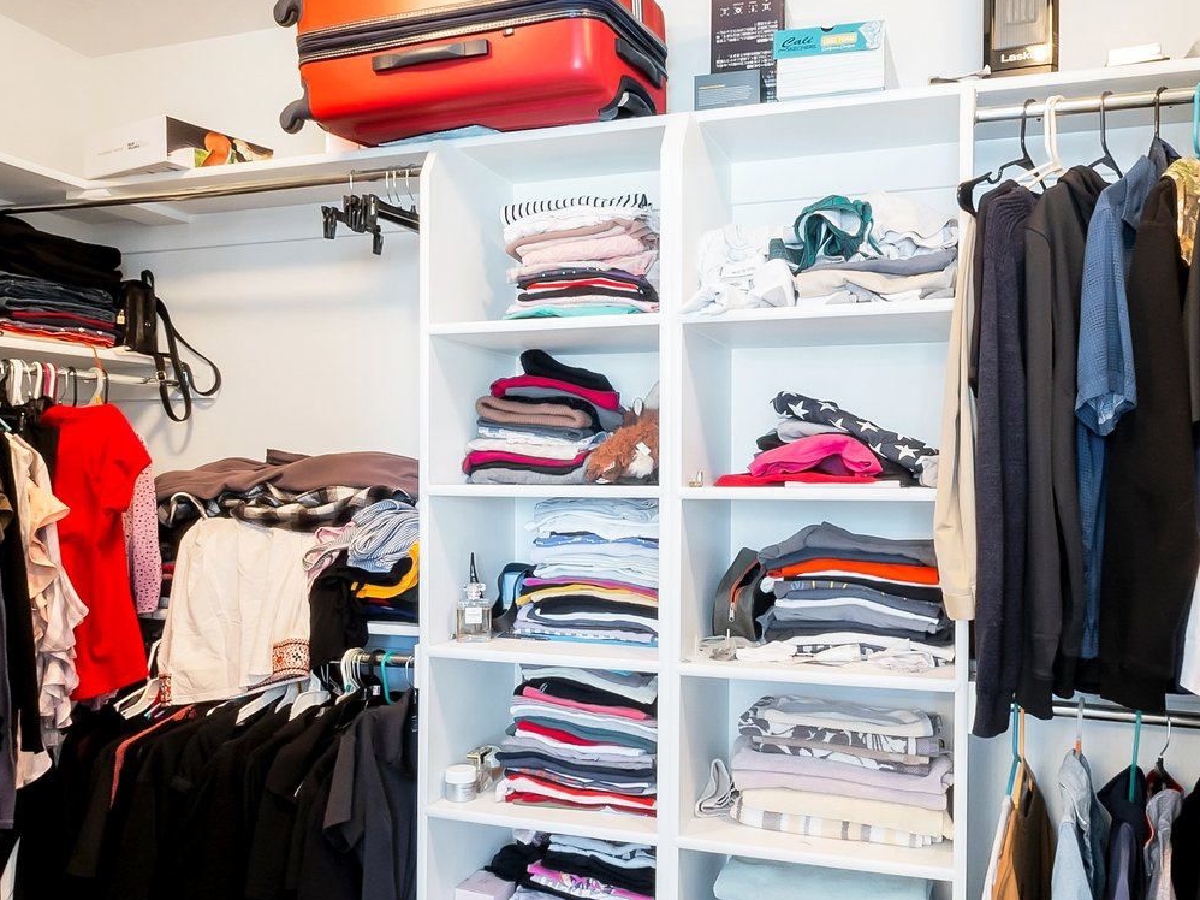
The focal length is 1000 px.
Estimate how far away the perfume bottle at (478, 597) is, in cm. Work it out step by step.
Endpoints: (472, 553), (466, 641)
Actual size ≈ 18.1 cm
Size in the image = √((472 - 466)² + (641 - 553)²) = 88 px
Depth = focal length · actual size / size in the image = 1000 · 18.1 / 88 = 205.7 cm
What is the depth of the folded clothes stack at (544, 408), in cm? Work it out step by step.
Endpoints: (477, 416), (625, 416)
Actual size ≈ 31.2 cm
Size in the image = 625 - 477 = 148 px
Depth = focal length · actual size / size in the image = 1000 · 31.2 / 148 = 210.8 cm
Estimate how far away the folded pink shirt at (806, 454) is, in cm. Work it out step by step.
Endpoints: (749, 463), (881, 467)
Actual size ≈ 24.5 cm
Size in the image = √((881 - 749)² + (467 - 463)²) = 132 px
Depth = focal length · actual size / size in the image = 1000 · 24.5 / 132 = 185.6 cm
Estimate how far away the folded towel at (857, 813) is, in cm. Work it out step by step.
Endpoints: (739, 804), (952, 831)
Actual size ≈ 39.4 cm
Size in the image = √((952 - 739)² + (831 - 804)²) = 215 px
Depth = focal length · actual size / size in the image = 1000 · 39.4 / 215 = 183.3 cm
